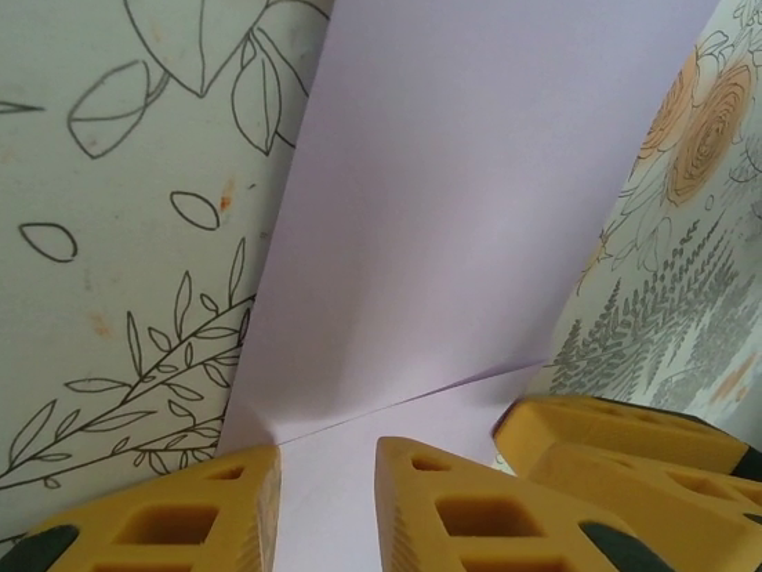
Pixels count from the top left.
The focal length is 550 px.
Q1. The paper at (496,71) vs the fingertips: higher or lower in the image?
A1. Higher.

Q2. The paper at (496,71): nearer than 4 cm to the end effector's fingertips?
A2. No.

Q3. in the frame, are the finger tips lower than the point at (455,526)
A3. No.

